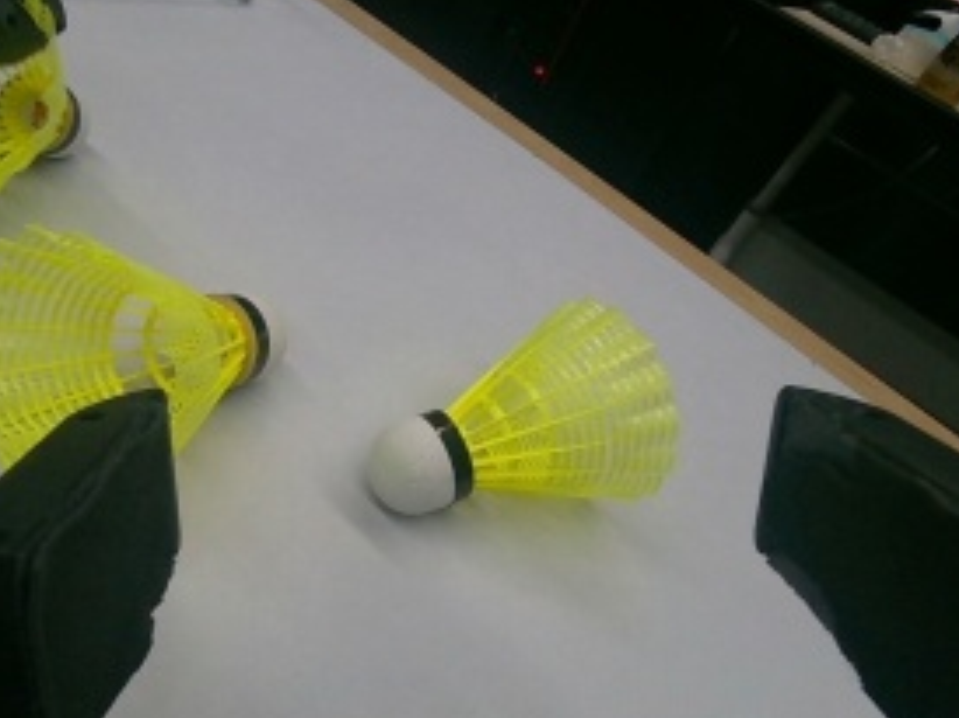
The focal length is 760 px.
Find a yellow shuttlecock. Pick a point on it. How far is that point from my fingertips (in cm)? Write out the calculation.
Where the fingertips would meet: at (461, 422), depth ~ 11.2 cm
Yellow shuttlecock: at (565, 425), depth ~ 20.8 cm
Ahead = object depth - fingertip depth = 20.8 - 11.2 = 9.6 cm
Right of the fingertips ~ 3.6 cm
Down from the fingertips ~ 0.6 cm
Total distance = sqrt(ahead**2 + right**2 + down**2) = sqrt(9.6**2 + 3.6**2 + 0.6**2) = 10.3 cm
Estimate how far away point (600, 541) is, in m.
0.24
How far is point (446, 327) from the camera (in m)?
0.29
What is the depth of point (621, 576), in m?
0.23
